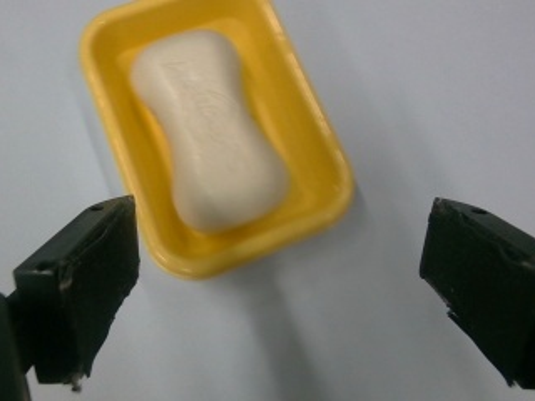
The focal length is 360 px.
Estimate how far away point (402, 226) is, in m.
0.19
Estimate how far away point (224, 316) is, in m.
0.18
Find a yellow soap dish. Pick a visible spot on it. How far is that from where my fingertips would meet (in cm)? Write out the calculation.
Where the fingertips would meet: pixel (271, 228), depth ≈ 11.2 cm
Yellow soap dish: pixel (196, 254), depth ≈ 15.0 cm
Ahead = object depth - fingertip depth = 15.0 - 11.2 = 3.8 cm
Right of the fingertips ≈ -2.8 cm
Down from the fingertips ≈ 1.4 cm
Distance = √(ahead² + right² + down²) = √(3.8² + (-2.8)² + 1.4²) = 4.9 cm
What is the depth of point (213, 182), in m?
0.15
